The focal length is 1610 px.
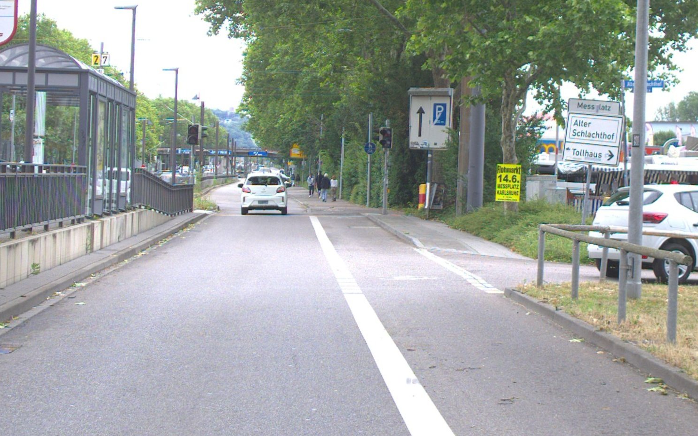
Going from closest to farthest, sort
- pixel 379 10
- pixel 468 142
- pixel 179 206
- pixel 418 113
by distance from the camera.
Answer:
pixel 179 206 → pixel 468 142 → pixel 379 10 → pixel 418 113

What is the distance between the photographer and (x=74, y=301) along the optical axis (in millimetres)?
18860

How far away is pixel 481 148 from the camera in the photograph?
162ft

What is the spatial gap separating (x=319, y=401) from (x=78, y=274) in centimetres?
1157

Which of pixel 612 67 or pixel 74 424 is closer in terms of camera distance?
pixel 74 424

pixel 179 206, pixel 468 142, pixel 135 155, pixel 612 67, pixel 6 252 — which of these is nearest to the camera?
pixel 6 252

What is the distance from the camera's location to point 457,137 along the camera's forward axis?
5278 cm

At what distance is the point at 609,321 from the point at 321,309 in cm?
356

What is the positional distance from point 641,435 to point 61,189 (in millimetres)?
14723

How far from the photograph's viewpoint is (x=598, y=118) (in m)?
31.9

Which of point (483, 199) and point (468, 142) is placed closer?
point (483, 199)

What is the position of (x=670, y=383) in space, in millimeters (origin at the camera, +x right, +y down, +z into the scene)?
(2356, 1205, 11899)

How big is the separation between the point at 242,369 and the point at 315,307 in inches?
224

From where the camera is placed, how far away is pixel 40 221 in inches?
838

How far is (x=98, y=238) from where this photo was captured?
26.3 metres

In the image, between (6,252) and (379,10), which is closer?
(6,252)

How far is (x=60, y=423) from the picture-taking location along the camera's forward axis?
9.87 m

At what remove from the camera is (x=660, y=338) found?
14.0 meters

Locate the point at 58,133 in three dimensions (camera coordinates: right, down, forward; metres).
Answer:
(-4.92, -1.42, 27.19)

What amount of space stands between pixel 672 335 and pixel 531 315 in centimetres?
312

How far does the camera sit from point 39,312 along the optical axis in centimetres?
1742

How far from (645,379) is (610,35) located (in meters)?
23.5

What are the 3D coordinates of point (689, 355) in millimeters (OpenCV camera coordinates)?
(2645, 1059, 12625)
